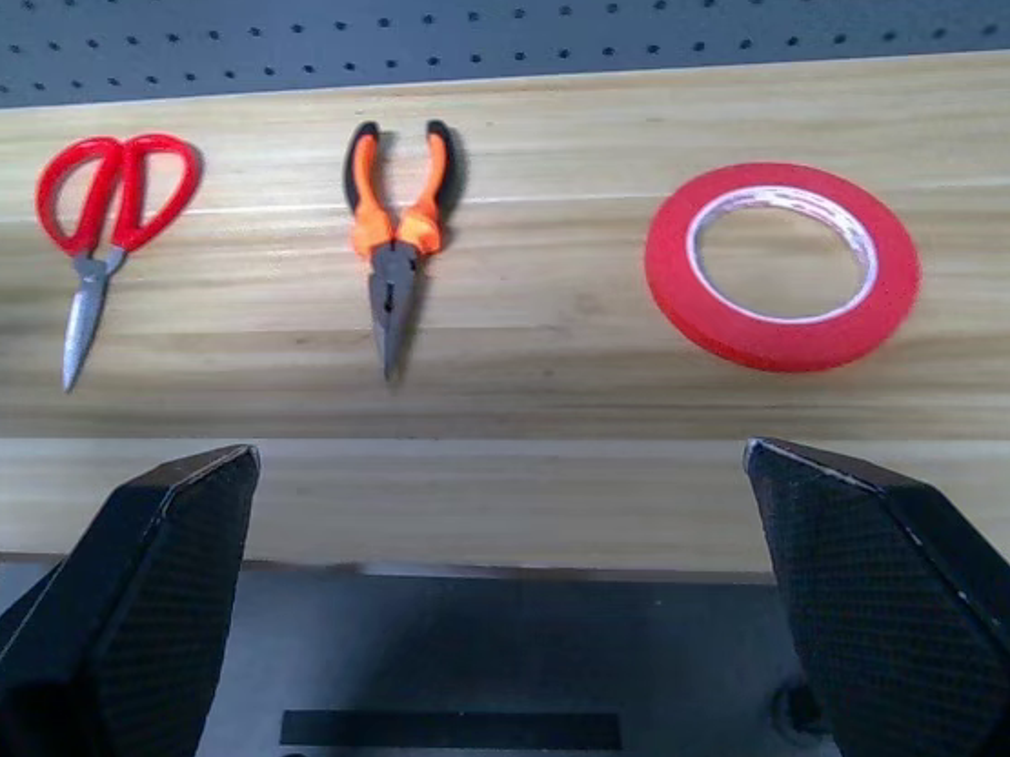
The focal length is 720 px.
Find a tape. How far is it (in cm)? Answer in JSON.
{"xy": [832, 339], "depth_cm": 29.0}
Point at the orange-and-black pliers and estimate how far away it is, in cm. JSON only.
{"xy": [392, 252], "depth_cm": 33.1}
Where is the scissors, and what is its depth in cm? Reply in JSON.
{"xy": [121, 157], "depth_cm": 39.7}
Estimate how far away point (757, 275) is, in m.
0.321
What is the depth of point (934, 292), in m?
0.307
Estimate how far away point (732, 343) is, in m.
0.294
